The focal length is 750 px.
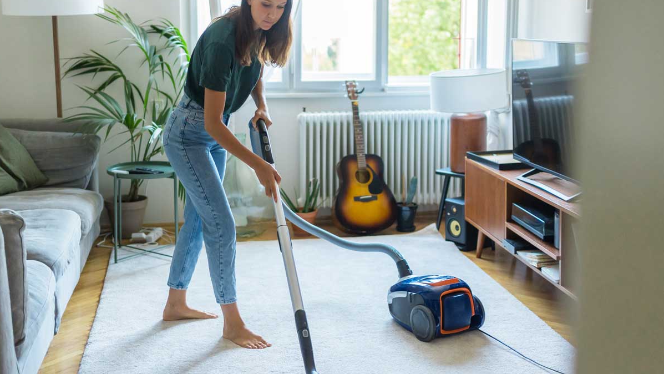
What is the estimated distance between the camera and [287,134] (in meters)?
4.87

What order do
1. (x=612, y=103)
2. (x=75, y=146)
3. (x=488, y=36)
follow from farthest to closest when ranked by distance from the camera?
(x=488, y=36)
(x=75, y=146)
(x=612, y=103)

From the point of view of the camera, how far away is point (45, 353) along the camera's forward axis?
8.52 feet

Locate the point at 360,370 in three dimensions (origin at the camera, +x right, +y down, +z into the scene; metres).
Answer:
(0.10, 0.65, 2.65)

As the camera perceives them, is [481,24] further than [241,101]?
Yes

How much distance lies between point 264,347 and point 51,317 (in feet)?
2.52

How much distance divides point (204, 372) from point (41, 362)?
573mm

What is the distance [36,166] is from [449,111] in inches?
88.7

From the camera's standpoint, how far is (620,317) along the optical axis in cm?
26

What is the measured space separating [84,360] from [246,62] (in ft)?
4.07

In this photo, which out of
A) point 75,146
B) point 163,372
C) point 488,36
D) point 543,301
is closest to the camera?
point 163,372

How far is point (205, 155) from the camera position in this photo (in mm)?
2716

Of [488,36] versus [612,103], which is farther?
[488,36]

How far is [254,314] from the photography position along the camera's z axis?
10.6 feet

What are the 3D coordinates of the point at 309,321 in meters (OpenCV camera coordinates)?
(-0.09, 0.56, 3.15)

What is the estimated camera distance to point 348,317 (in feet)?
10.4

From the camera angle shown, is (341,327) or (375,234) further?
(375,234)

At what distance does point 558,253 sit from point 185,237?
5.06 ft

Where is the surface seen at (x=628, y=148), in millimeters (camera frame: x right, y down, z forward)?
(98, -13, 246)

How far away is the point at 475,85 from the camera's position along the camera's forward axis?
417 cm

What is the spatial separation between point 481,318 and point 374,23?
260cm

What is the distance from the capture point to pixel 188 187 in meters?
2.73

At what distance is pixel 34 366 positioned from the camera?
239 cm
